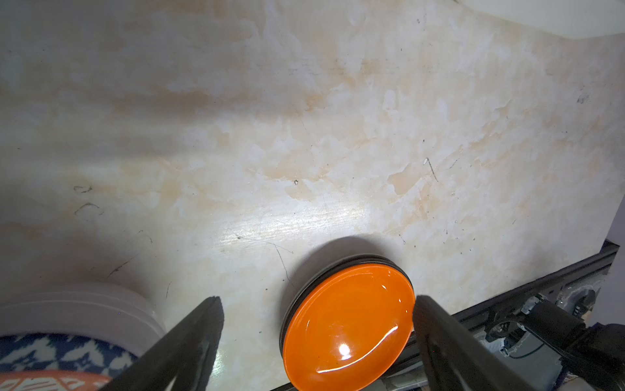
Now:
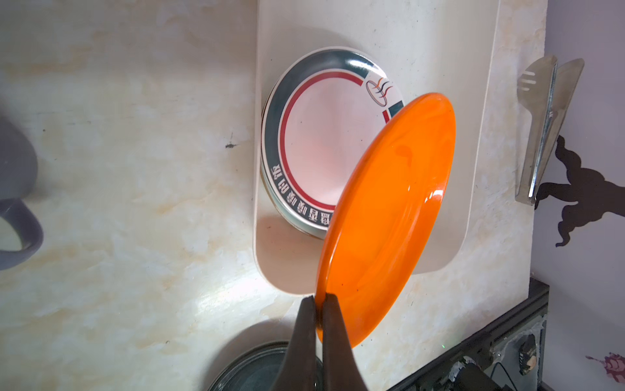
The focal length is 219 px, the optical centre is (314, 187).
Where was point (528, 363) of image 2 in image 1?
[583, 316]
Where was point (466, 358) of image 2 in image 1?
[541, 294]
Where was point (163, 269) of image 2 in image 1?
[304, 80]
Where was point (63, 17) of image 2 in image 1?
out of view
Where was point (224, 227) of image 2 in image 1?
[378, 45]
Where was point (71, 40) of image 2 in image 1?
out of view
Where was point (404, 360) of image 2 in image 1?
[487, 284]
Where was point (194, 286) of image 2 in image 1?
[331, 118]
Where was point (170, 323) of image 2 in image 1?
[297, 159]
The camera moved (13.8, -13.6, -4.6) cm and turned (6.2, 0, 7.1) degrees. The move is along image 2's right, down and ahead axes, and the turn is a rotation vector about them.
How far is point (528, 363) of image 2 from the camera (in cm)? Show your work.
Match in image 1: (583, 316)
Lens distortion: small, but non-square pixels can throw off triangulation
Estimated depth ≈ 52.3 cm
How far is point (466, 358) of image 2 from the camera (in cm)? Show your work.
Match in image 1: (541, 294)
Lens distortion: small, but non-square pixels can throw off triangulation
Estimated depth ≈ 42.2 cm
